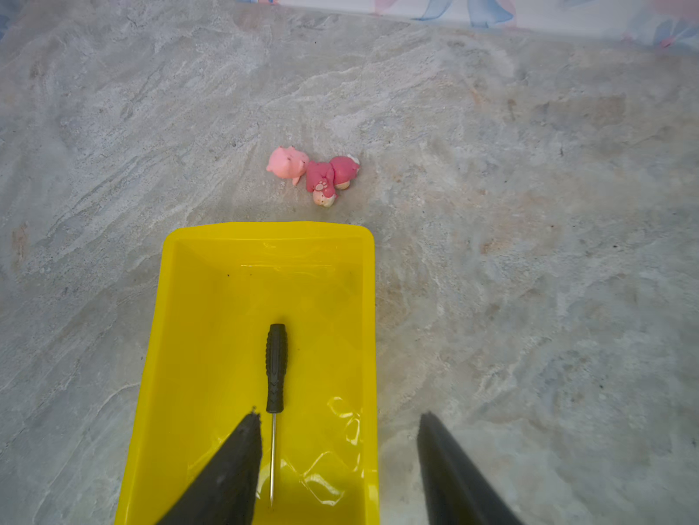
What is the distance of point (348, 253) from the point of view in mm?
273

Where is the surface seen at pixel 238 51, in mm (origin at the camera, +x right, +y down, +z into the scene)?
(-154, -273, 404)

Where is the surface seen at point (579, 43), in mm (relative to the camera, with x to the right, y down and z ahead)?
(305, -272, 399)

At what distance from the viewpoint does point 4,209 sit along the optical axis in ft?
1.147

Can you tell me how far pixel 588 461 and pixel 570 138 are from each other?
0.313m

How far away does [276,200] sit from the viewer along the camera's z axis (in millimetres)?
339

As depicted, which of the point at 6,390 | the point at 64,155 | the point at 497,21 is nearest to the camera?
the point at 6,390

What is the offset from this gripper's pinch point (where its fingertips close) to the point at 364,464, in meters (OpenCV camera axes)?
(0.013, 0.077, 0.104)

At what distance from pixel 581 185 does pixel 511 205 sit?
81 mm

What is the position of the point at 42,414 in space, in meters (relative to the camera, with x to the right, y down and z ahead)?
(-0.303, 0.140, 0.282)

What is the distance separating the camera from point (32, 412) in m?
0.283

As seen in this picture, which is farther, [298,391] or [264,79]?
[264,79]

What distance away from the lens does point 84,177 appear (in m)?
0.357

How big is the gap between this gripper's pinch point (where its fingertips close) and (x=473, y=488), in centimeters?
4.3

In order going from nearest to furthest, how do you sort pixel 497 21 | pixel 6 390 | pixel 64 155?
1. pixel 6 390
2. pixel 64 155
3. pixel 497 21

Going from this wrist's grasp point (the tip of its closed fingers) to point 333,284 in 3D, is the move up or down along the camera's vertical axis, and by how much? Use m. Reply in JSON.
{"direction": "up", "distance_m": 0.029}

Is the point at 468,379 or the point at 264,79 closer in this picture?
the point at 468,379

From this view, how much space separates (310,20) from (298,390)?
45.5 cm

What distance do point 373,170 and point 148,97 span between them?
12.53 inches

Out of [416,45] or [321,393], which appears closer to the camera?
[321,393]

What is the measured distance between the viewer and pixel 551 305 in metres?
0.298

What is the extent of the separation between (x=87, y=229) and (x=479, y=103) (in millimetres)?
490

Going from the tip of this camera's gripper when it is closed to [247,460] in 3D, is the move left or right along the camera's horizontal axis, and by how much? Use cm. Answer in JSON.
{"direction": "left", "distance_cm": 2.4}

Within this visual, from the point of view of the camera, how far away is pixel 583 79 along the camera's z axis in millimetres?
371

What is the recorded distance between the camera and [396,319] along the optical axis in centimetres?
29.8

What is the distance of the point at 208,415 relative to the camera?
276mm

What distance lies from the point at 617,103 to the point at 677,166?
9.3 centimetres
